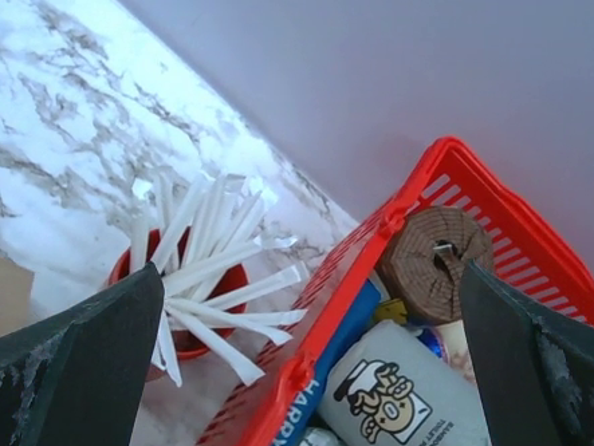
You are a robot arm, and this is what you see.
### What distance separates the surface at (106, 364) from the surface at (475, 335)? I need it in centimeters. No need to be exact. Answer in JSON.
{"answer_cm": 9}

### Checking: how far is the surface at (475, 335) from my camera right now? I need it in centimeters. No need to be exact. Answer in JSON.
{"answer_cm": 13}

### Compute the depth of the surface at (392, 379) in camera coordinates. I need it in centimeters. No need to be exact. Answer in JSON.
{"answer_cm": 39}

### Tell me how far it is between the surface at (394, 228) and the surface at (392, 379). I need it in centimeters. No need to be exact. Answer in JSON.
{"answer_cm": 12}

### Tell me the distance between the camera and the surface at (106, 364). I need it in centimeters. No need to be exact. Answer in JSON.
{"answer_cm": 12}

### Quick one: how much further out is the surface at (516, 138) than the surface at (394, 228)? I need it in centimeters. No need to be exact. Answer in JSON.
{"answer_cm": 11}

